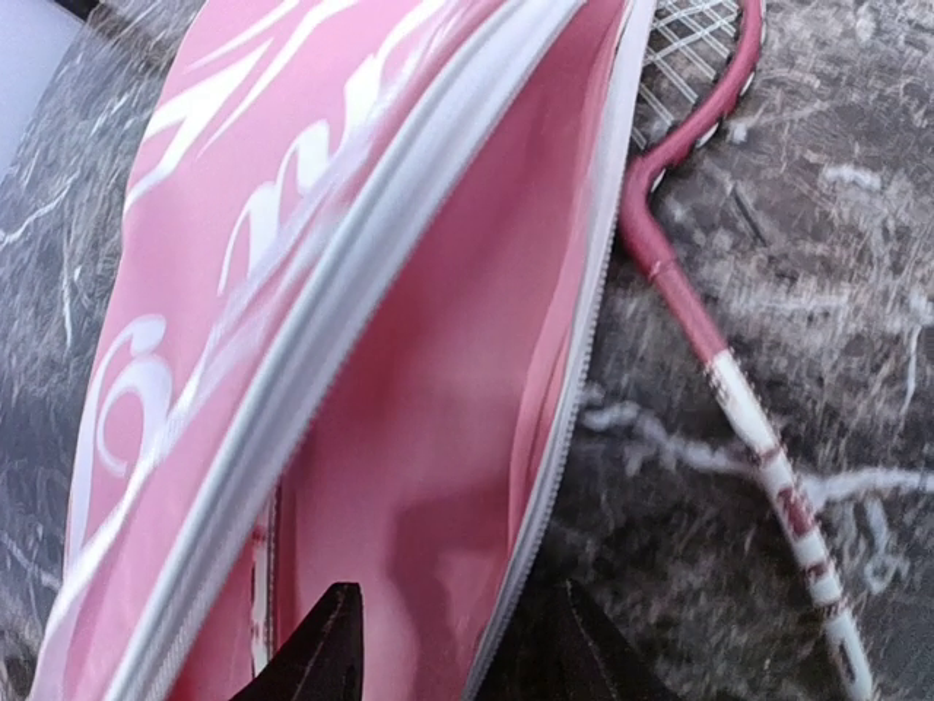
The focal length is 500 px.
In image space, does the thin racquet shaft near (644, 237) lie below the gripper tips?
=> no
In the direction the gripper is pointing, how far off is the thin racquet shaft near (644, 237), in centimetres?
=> 3.8cm
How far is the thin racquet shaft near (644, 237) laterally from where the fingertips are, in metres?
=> right: 0.040m
